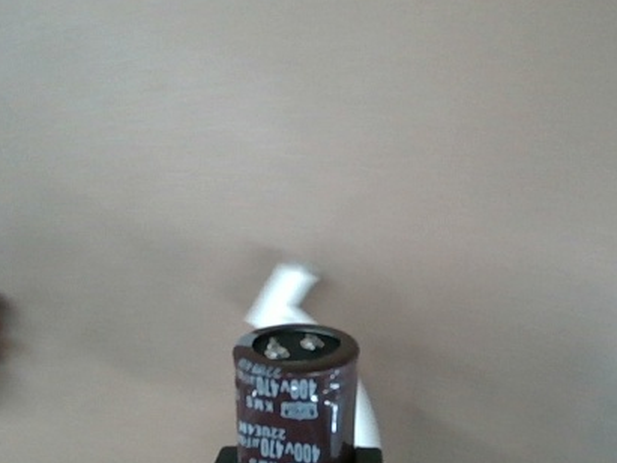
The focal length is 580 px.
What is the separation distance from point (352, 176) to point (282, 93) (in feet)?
0.135

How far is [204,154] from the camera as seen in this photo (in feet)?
0.760

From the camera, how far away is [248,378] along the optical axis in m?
0.132

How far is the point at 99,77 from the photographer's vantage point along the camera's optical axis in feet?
0.768

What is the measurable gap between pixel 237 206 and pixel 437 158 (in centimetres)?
8.0

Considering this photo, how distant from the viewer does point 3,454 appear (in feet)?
0.794

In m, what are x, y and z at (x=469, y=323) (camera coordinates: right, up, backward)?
(0.064, -0.037, -0.226)

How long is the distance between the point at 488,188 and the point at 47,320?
184mm

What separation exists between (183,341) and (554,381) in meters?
0.150

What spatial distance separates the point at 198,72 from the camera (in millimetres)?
231

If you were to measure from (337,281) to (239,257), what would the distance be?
0.130 ft

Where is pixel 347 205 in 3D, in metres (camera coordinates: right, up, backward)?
(0.015, 0.010, -0.228)

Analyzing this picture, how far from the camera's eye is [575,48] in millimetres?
220

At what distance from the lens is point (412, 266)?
227mm

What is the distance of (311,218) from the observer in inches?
9.03

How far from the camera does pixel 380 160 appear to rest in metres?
0.227

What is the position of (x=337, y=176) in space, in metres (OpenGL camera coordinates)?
(0.011, 0.021, -0.228)

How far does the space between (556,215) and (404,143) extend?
65mm
